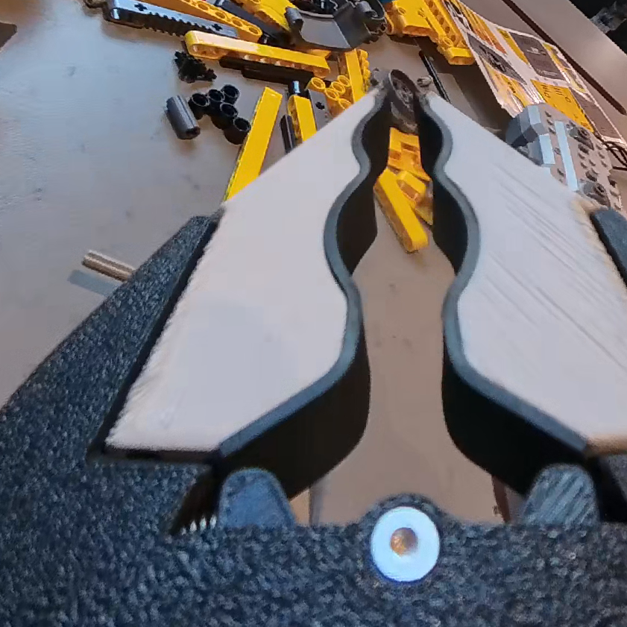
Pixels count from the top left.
<question>please estimate depth for pixel <122, 590>
1: 3.6 cm
2: 1.4 cm
3: 2.2 cm
4: 5.9 cm</question>
<answer>4</answer>
<question>Checking: how far is pixel <587, 464> from my camera right now?
1: 1.1 cm
2: 3.6 cm
3: 2.0 cm
4: 6.5 cm</question>
<answer>4</answer>
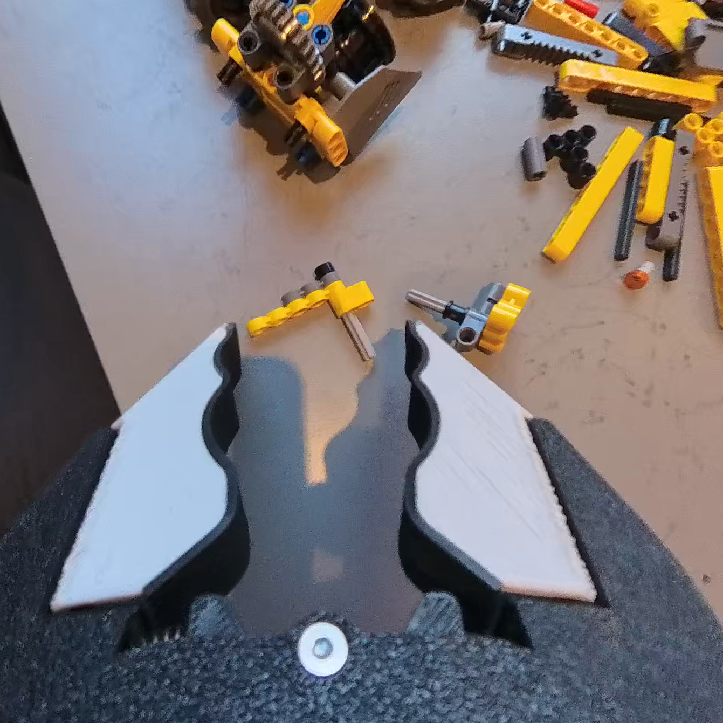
<question>please estimate depth for pixel <57, 473>
1: 8.9 cm
2: 21.4 cm
3: 33.1 cm
4: 13.8 cm</question>
<answer>2</answer>
<question>Checking: how far is pixel <377, 285> from my camera right now?
1: 10.0 cm
2: 17.1 cm</question>
<answer>2</answer>
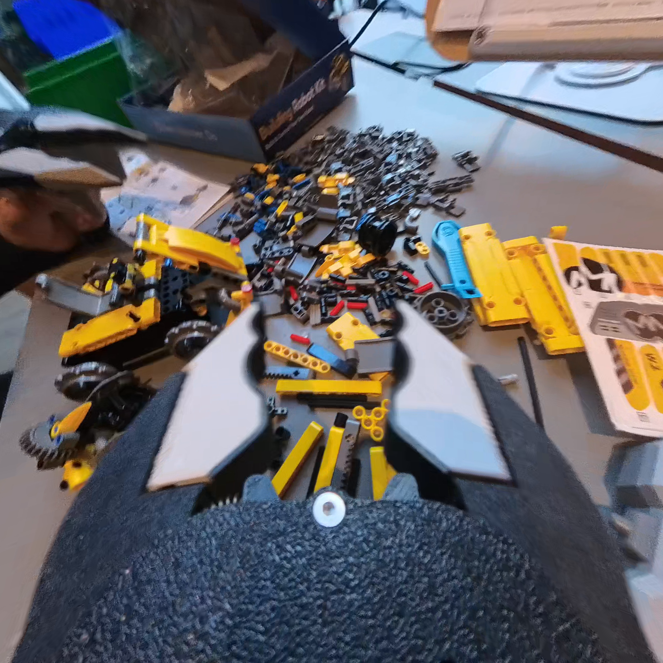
<question>please estimate depth for pixel <12, 208>
1: 7.1 cm
2: 26.7 cm
3: 3.6 cm
4: 13.7 cm</question>
<answer>2</answer>
<question>Checking: how far is pixel <460, 41> from my camera right now?
1: 56.0 cm
2: 29.2 cm
3: 107.4 cm
4: 205.9 cm</question>
<answer>2</answer>
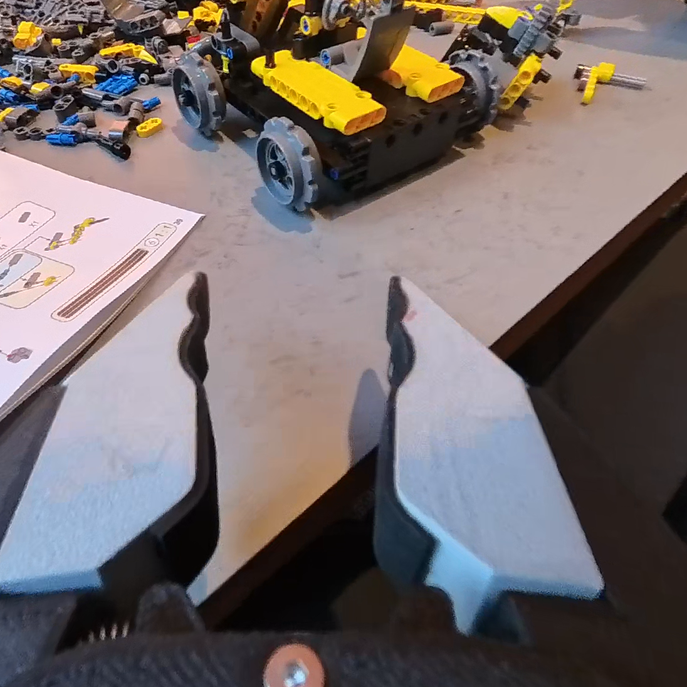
<question>please estimate depth for pixel <625, 592>
1: 12.7 cm
2: 48.1 cm
3: 6.5 cm
4: 24.7 cm</question>
<answer>3</answer>
<question>Checking: how far is pixel <257, 449> from my camera right now?
1: 27.7 cm
2: 15.7 cm
3: 8.9 cm</question>
<answer>2</answer>
